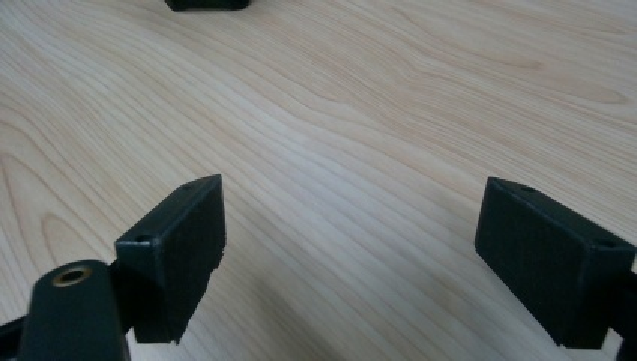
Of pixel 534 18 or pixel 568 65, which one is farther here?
pixel 534 18

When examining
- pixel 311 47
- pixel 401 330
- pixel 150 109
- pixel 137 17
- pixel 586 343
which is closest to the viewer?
pixel 586 343

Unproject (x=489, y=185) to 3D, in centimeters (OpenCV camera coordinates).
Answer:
(4.7, 0.2, 9.0)

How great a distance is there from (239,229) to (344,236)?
0.04 m

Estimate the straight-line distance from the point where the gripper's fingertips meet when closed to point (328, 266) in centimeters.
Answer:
2.6

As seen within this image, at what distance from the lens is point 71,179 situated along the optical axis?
14.5cm

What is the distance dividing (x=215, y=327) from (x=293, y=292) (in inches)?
1.10

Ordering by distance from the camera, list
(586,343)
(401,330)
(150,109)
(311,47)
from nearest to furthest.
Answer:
(586,343)
(401,330)
(150,109)
(311,47)

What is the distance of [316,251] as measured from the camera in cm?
12.2

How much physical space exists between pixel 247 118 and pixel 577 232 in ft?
0.45

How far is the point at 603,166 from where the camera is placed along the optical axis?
0.14 meters

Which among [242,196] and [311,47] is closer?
[242,196]

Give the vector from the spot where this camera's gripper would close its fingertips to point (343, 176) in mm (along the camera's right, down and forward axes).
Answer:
(2, -8, 29)

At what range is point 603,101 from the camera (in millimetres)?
162

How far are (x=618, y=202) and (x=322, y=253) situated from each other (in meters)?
0.12

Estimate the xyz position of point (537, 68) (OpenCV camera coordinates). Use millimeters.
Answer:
(121, -62, 179)

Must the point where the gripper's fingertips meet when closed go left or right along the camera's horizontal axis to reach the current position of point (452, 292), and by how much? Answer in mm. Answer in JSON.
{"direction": "right", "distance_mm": 38}

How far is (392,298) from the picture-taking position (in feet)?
0.37

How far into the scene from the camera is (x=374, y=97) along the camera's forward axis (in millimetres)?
169

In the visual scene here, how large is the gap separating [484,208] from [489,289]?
37mm

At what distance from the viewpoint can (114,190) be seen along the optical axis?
14.1 centimetres

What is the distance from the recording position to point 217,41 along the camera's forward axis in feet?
0.67

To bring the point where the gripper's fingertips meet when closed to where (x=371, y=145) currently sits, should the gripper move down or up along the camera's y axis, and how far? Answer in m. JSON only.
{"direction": "up", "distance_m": 0.023}

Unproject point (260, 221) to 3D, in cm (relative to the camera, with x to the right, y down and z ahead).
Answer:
(-2.3, 1.7, 13.0)

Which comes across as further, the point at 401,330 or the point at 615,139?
the point at 615,139

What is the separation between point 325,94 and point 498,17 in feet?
0.43

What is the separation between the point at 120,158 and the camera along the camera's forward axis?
0.496ft
